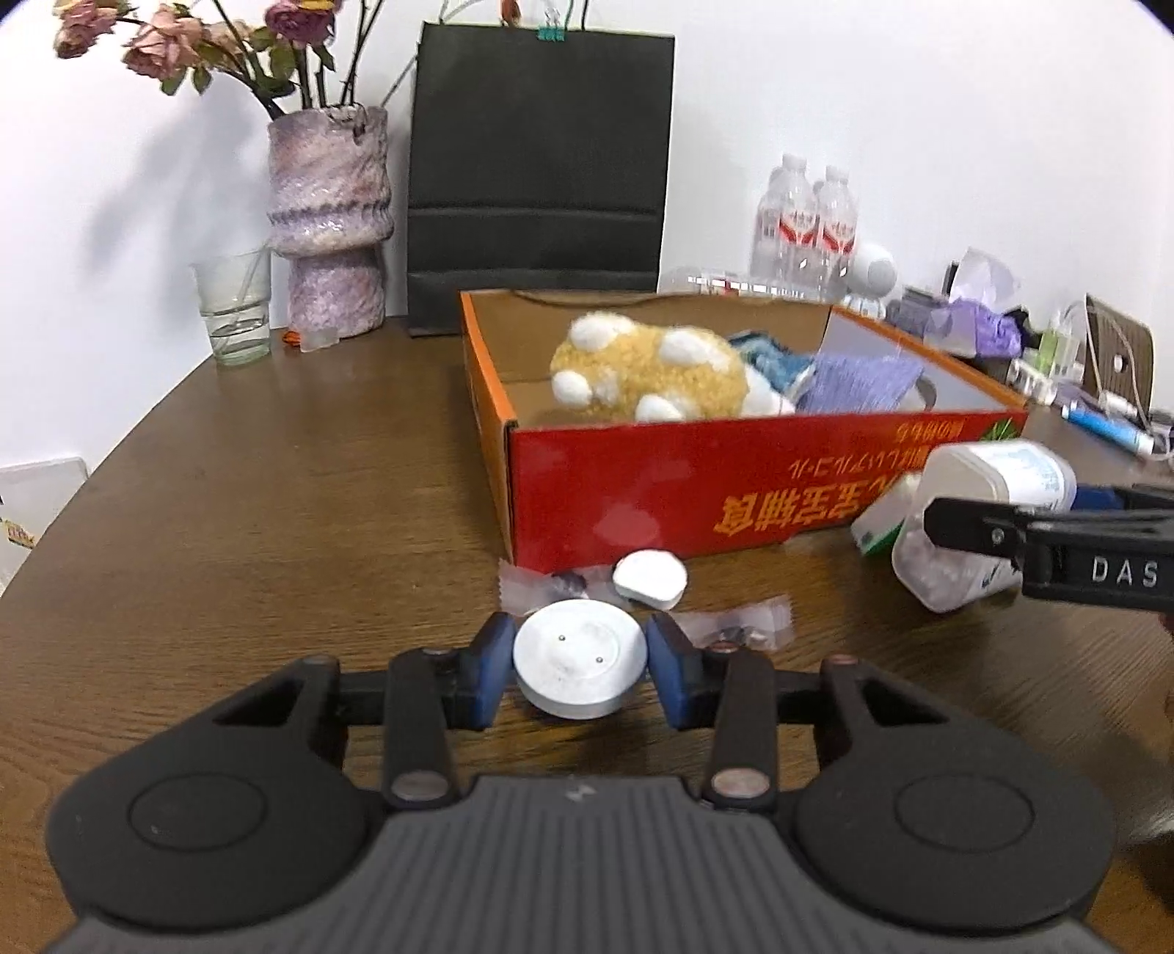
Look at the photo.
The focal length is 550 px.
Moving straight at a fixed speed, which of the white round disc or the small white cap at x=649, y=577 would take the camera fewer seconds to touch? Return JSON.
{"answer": "the white round disc"}
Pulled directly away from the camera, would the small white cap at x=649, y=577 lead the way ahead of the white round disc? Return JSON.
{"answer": "yes"}
